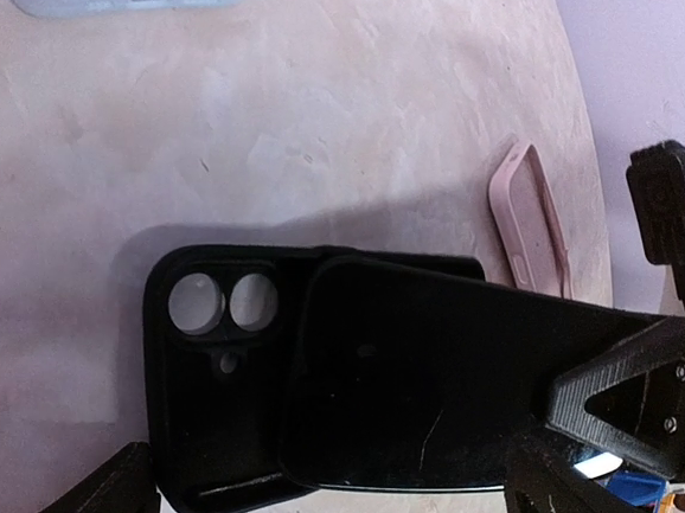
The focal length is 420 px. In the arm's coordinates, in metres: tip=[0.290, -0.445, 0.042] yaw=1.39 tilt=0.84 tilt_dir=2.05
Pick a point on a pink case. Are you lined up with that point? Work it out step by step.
Pink case: pixel (538, 224)
Going straight down, the gripper lands at: (274, 440)
Offset right in the picture: about 0.221 m
Offset up in the picture: about 0.075 m
Picture right, in the arm's axes = (cos(yaw), sin(yaw)) = (cos(1.39), sin(1.39)) = (0.180, 0.984)
Picture up, in the arm's axes = (-sin(yaw), cos(yaw)) = (-0.984, 0.180)
Move = offset right * picture right + offset up * picture up = 0.221 * (0.180, 0.984) + 0.075 * (-0.984, 0.180) = (-0.034, 0.231) m
Goal = tip + move = (0.290, -0.445) + (-0.034, 0.231) = (0.256, -0.214) m
Length of the move = sqrt((-0.034)^2 + 0.231^2) = 0.233 m
Lined up (within 0.02 m)? 0.233 >= 0.02, so no
